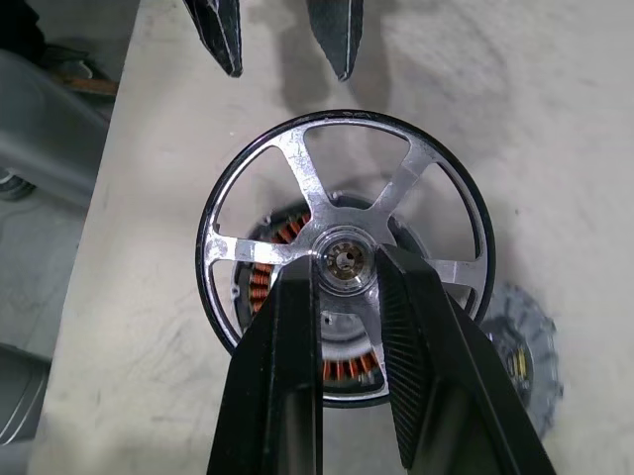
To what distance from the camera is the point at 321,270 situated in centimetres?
10.3

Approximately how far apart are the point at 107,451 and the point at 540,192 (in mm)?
257

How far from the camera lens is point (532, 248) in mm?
215

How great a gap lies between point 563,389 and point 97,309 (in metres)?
0.23

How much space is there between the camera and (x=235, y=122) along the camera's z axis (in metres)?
0.22

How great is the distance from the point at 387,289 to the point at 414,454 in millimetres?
33

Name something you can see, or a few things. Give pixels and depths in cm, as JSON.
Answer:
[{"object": "spoked rotor", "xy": [298, 178], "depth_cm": 10.7}]

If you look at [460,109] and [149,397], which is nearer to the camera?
[149,397]

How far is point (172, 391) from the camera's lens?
175mm

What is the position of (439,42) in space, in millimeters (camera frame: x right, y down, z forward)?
(80, -124, 244)

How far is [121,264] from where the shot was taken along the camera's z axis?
0.19 meters

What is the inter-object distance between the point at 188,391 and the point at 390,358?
12.7 cm

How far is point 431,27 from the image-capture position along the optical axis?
0.25 m

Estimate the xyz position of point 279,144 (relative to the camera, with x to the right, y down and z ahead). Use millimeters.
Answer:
(-9, -26, 107)

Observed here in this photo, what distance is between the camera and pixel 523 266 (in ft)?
0.69

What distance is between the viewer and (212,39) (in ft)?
0.44
